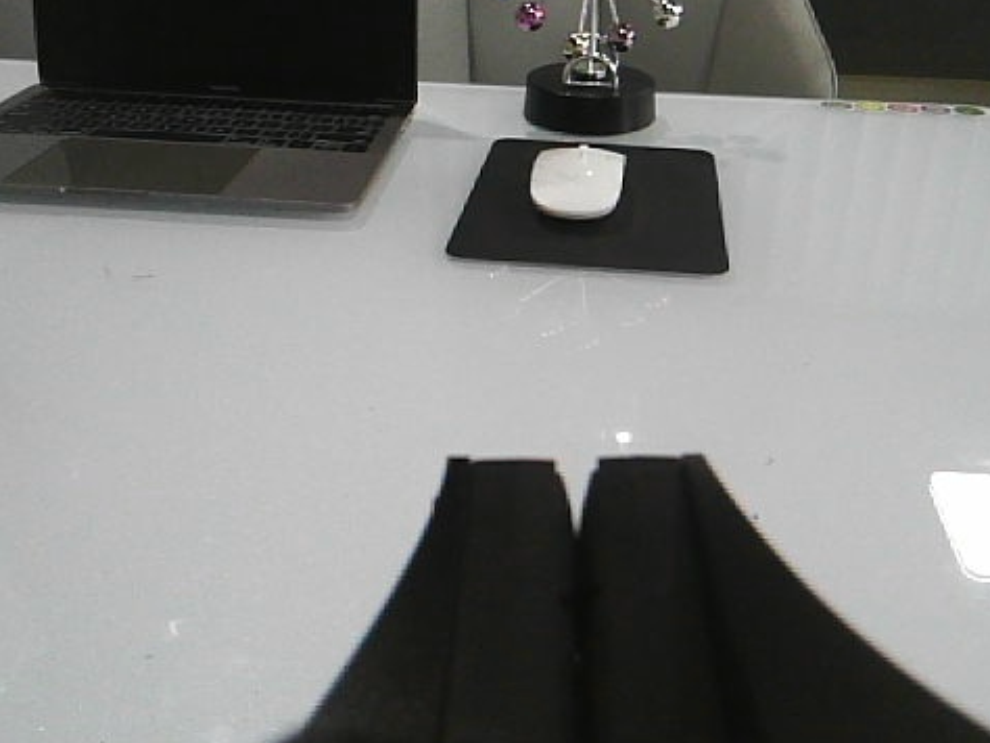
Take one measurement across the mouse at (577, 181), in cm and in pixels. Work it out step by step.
Actual span ~ 5.7 cm
Endpoints: (530, 176), (621, 187)
Span in the image = sqrt((621 - 530)**2 + (187 - 176)**2) = 92 px
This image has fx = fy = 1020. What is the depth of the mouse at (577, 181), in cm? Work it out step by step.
Distance from the camera = focal length * actual span / span in the image = 1020 * 5.7 / 92 = 63.2 cm
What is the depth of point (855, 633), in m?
0.084
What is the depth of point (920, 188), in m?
0.689
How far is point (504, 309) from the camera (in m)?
0.536
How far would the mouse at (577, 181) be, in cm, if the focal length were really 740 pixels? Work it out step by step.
Distance from the camera = focal length * actual span / span in the image = 740 * 5.7 / 92 = 45.8 cm
